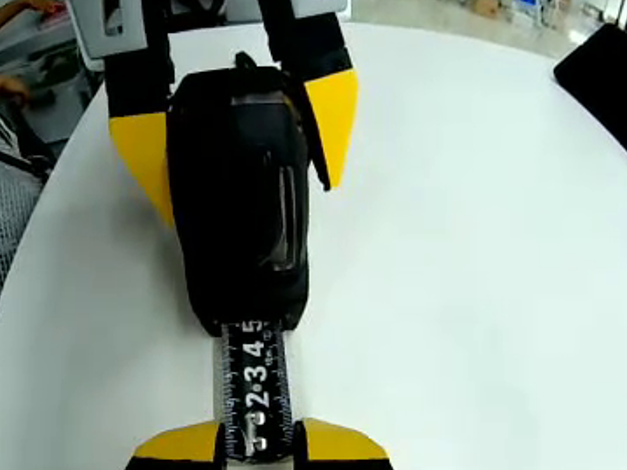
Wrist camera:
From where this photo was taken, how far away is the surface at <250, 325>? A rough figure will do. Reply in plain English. Depth: 141 millimeters.
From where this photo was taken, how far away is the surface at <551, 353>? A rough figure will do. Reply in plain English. Depth: 154 millimeters.
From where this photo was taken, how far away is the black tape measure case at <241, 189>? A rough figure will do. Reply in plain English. Depth: 110 millimeters.
